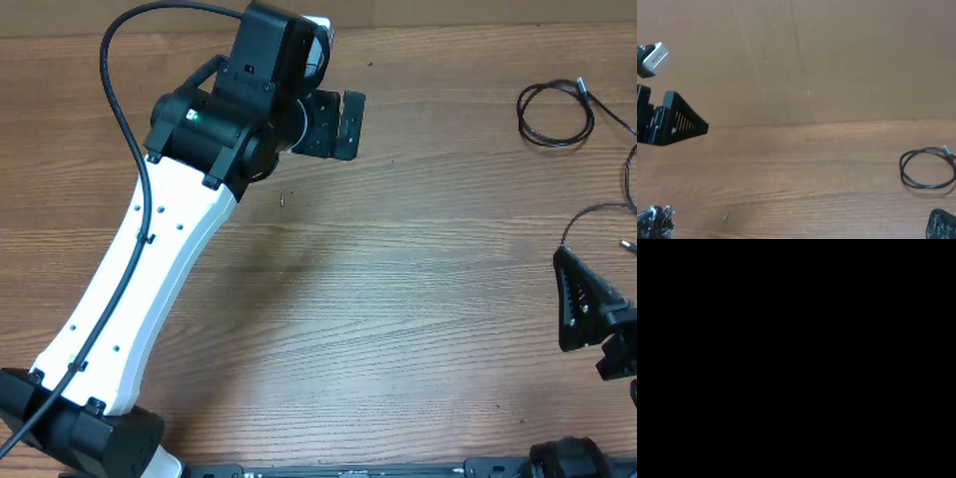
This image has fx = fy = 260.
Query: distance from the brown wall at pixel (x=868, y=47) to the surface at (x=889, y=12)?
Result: 93 mm
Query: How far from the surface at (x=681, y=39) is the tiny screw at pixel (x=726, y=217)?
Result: 497 mm
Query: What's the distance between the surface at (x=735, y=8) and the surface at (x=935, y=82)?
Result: 544 mm
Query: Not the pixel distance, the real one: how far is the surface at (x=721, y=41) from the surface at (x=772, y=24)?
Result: 158 mm
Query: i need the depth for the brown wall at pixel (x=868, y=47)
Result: 645 mm
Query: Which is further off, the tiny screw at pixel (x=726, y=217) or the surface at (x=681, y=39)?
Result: The surface at (x=681, y=39)
